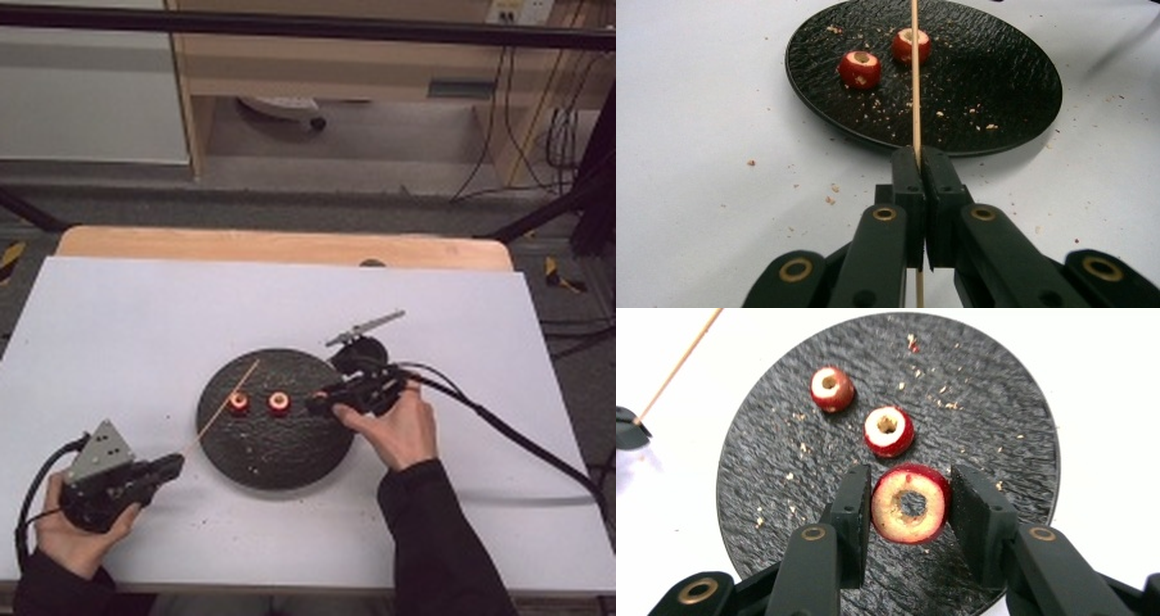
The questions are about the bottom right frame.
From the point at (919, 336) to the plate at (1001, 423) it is 0.083 m.
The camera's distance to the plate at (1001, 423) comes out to 0.162 m.
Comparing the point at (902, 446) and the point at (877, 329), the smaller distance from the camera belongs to the point at (902, 446).
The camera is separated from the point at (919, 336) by 0.190 m.
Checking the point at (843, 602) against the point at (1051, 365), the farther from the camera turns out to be the point at (1051, 365).
